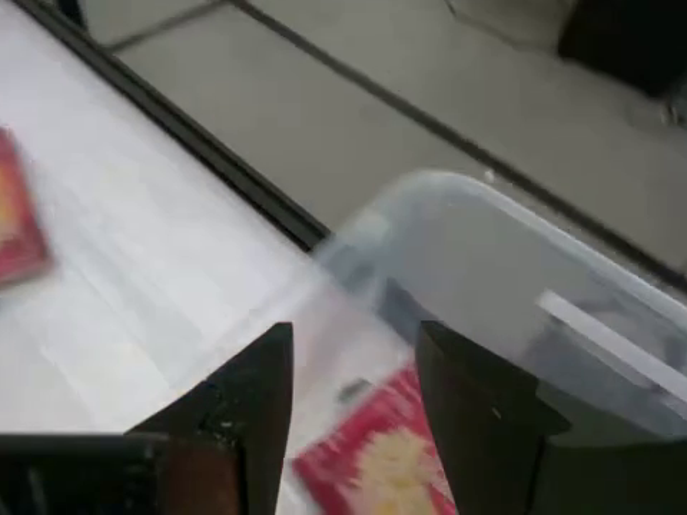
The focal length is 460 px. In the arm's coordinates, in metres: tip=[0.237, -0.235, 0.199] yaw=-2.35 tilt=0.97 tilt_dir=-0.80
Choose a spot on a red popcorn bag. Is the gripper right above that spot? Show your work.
Red popcorn bag: pixel (371, 471)
Going straight down, the gripper lands at: (316, 476)
Gap right in the image ≈ 0.029 m
Gap up in the image ≈ 0.002 m
Image right, in the arm's axes = (cos(yaw), sin(yaw)) = (cos(-2.35), sin(-2.35)) = (-0.703, -0.711)
Image up, in the arm's axes = (-sin(yaw), cos(yaw)) = (0.711, -0.703)
Move = gap right · image right + gap up · image up = 0.029 · (-0.703, -0.711) + 0.002 · (0.711, -0.703) = (-0.019, -0.022) m
Target = tip + move = (0.237, -0.235) + (-0.019, -0.022) = (0.218, -0.257) m
Length of the move = √((-0.019)² + (-0.022)²) = 0.029 m
Lined up (within 0.02 m)? 0.029 ≥ 0.02, so no
